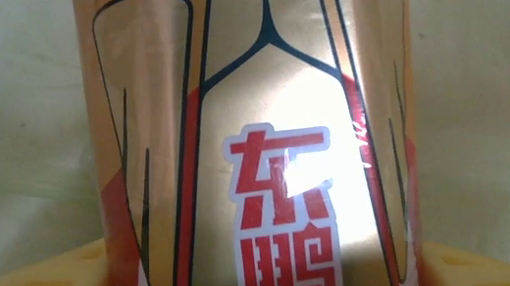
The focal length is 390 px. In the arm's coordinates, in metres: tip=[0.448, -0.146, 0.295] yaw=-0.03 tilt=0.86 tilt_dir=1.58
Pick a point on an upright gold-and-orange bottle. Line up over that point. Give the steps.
Upright gold-and-orange bottle: at (251, 124)
Spot straight below the gripper: (274, 257)
Error right in the picture ~ -0.003 m
Error up in the picture ~ 0.019 m
Picture right, in the arm's axes = (cos(yaw), sin(yaw)) = (cos(-0.03), sin(-0.03)) = (1.000, -0.030)
Picture up, in the arm's axes = (-sin(yaw), cos(yaw)) = (0.030, 1.000)
Move = error right * picture right + error up * picture up = -0.003 * (1.000, -0.030) + 0.019 * (0.030, 1.000) = (-0.002, 0.019) m
New position = tip + move = (0.448, -0.146) + (-0.002, 0.019) = (0.446, -0.127) m
Length of the move = sqrt((-0.002)**2 + 0.019**2) = 0.019 m
Lined up before the move (within 0.02 m)? 0.019 < 0.02, so yes
